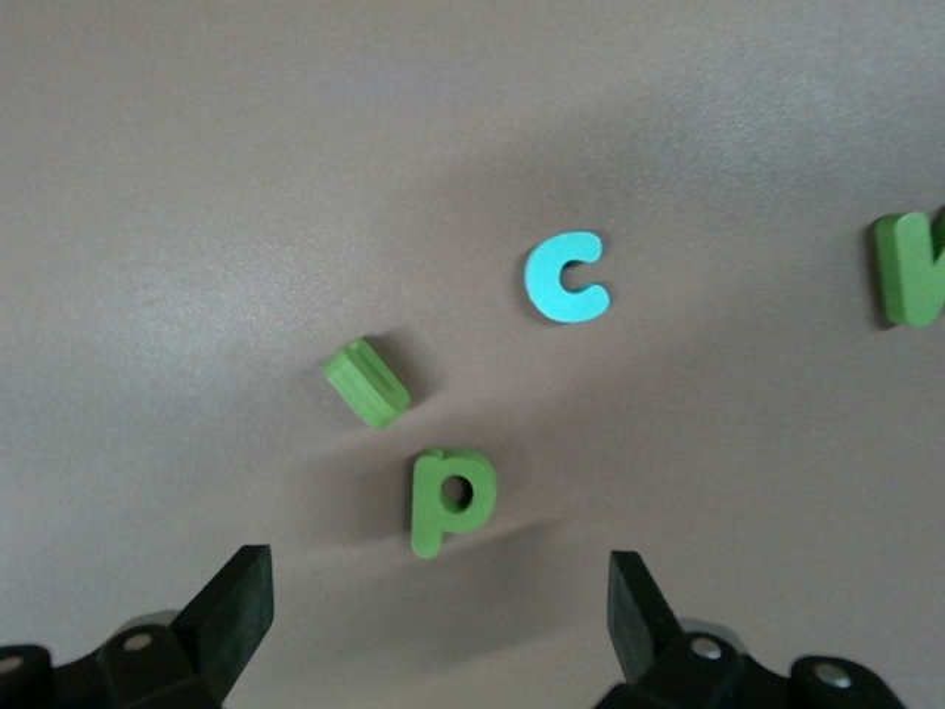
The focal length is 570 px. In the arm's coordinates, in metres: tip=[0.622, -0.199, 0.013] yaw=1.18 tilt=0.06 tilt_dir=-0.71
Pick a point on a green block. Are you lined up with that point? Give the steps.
Green block: pixel (368, 384)
Going straight down, the gripper lands at: (445, 548)
Offset right in the picture ≈ -0.016 m
Offset up in the picture ≈ 0.058 m
Picture right, in the arm's axes = (cos(yaw), sin(yaw)) = (cos(1.18), sin(1.18)) = (0.381, 0.925)
Picture up, in the arm's axes = (-sin(yaw), cos(yaw)) = (-0.925, 0.381)
Move = offset right · picture right + offset up · picture up = -0.016 · (0.381, 0.925) + 0.058 · (-0.925, 0.381) = (-0.060, 0.007) m
Target = tip + move = (0.622, -0.199) + (-0.060, 0.007) = (0.562, -0.192) m
Length of the move = √((-0.060)² + 0.007²) = 0.060 m
Lined up (within 0.02 m)? 0.060 ≥ 0.02, so no
